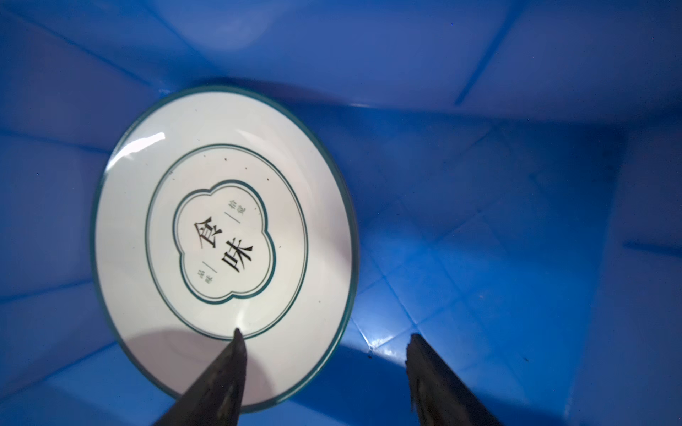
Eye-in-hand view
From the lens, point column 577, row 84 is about 11 centimetres away.
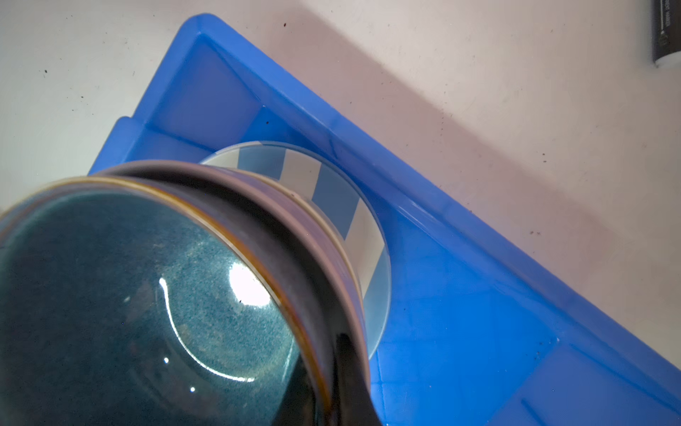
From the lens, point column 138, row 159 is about 16 centimetres away.
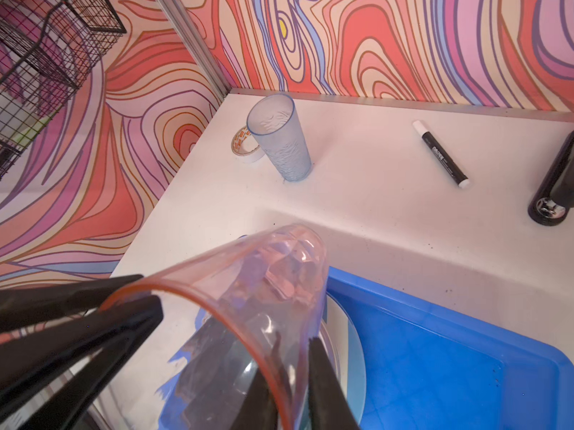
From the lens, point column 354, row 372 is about 28 centimetres away.
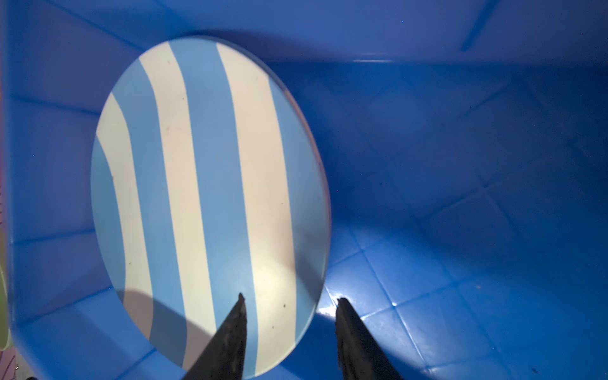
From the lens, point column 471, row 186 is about 11 centimetres away.
